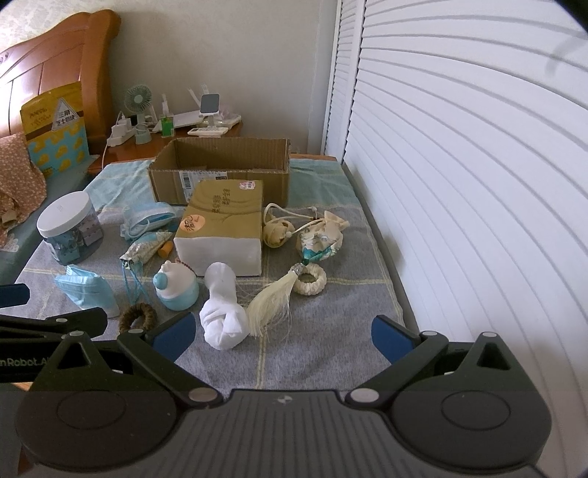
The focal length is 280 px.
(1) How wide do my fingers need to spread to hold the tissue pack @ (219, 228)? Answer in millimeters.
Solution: 92mm
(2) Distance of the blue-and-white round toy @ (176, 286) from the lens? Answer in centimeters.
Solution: 25.4cm
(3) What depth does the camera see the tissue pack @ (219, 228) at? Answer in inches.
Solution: 11.4in
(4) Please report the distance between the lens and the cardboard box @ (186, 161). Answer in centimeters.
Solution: 50.0cm
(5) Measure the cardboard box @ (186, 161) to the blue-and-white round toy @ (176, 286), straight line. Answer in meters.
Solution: 0.337m
